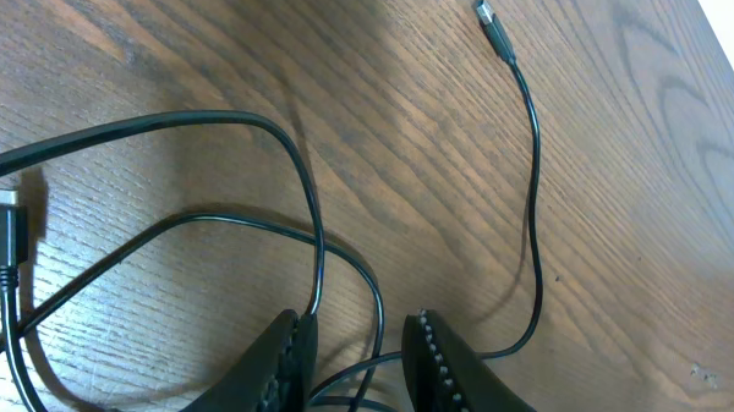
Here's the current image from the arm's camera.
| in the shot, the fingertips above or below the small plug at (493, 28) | below |
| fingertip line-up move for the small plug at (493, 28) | 8.4 centimetres to the right; 5.5 centimetres up |
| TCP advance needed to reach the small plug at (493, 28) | 20.4 centimetres |
